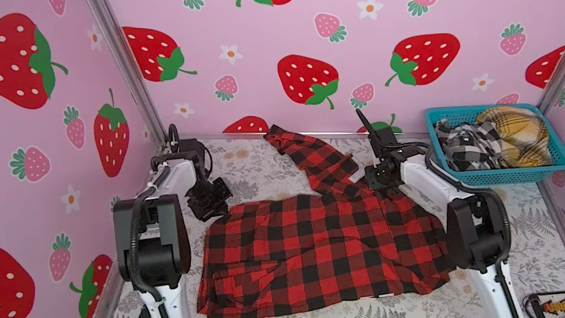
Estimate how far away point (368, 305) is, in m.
0.894
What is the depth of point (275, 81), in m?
1.114
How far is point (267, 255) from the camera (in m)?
0.961
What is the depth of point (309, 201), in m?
1.035
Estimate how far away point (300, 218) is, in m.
1.033
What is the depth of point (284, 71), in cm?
110.2
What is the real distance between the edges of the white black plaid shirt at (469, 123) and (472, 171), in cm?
17.4
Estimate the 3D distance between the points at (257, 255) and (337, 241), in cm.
20.4
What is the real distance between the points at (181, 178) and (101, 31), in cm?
51.2
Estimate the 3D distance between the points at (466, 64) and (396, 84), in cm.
20.1
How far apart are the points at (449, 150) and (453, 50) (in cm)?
27.3
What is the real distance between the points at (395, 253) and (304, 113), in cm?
50.7
